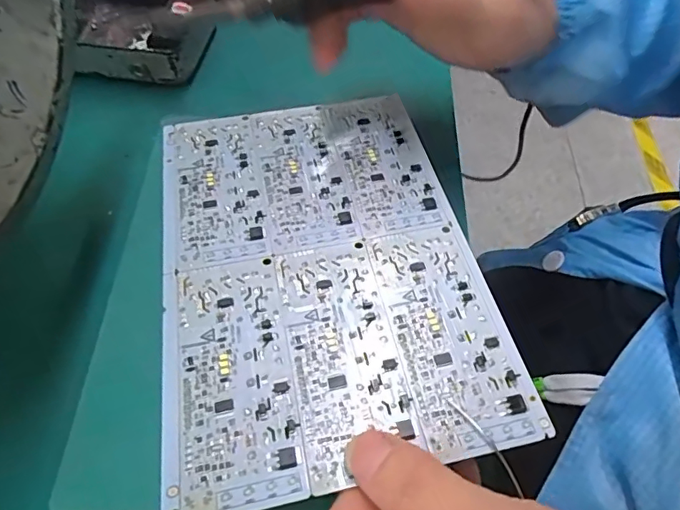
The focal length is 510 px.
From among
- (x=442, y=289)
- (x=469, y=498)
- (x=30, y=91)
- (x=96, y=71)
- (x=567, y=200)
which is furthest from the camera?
(x=567, y=200)

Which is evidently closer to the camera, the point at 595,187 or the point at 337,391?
the point at 337,391

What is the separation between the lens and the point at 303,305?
0.22 metres

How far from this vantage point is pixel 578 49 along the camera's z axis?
0.26m

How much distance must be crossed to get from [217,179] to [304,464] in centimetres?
15.2

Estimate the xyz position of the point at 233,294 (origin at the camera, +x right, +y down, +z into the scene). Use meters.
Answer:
(-0.045, 0.017, 0.220)

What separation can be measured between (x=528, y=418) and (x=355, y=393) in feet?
0.21

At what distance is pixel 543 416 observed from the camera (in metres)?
0.18

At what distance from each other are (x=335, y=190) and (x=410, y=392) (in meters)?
0.11

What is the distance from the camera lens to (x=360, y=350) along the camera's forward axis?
20.1 cm

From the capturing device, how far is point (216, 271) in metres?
0.23

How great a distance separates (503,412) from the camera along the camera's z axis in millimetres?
182

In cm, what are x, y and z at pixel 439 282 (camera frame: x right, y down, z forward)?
(4.4, 1.2, 22.0)

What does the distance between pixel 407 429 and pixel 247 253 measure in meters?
0.11

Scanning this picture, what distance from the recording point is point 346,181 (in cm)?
26.1

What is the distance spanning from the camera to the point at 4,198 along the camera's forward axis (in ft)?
0.81

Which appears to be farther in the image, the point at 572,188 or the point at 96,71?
the point at 572,188

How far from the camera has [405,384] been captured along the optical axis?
0.626 feet

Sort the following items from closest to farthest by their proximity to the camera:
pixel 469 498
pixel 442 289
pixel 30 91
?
pixel 469 498 < pixel 442 289 < pixel 30 91

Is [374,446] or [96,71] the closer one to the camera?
[374,446]

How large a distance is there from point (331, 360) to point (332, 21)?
0.486 feet

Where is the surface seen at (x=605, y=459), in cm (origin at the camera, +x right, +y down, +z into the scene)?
(17.3, 13.4, 32.0)

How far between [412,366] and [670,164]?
47.23 inches
